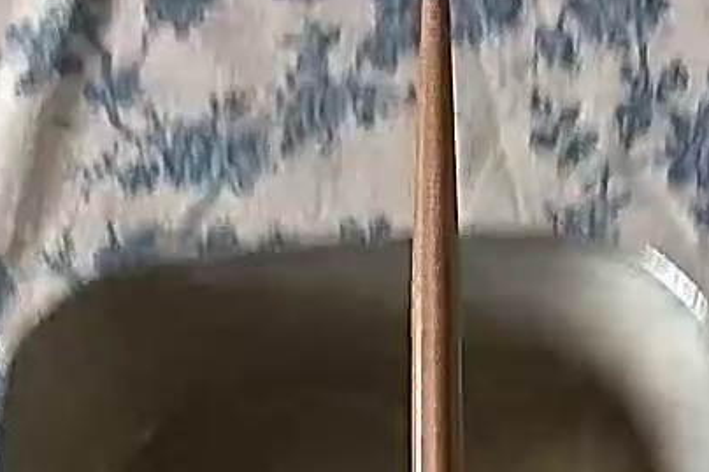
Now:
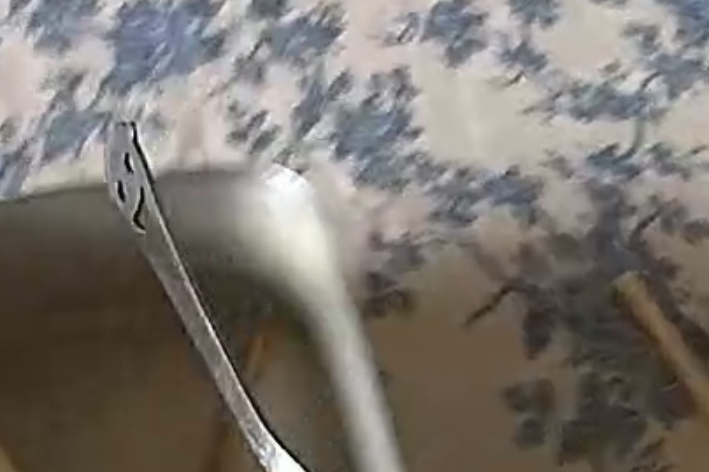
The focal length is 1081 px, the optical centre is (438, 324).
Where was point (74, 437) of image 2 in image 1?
out of view
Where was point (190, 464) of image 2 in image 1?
out of view
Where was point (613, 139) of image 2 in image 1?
out of view
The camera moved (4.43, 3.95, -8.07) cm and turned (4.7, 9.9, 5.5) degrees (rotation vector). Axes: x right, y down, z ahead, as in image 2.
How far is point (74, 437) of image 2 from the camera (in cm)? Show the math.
Match in image 1: out of view, so can't triangulate
Depth by eye: about 27.9 cm
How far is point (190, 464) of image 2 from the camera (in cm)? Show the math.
Match in image 1: out of view, so can't triangulate
Depth by eye: about 27.7 cm
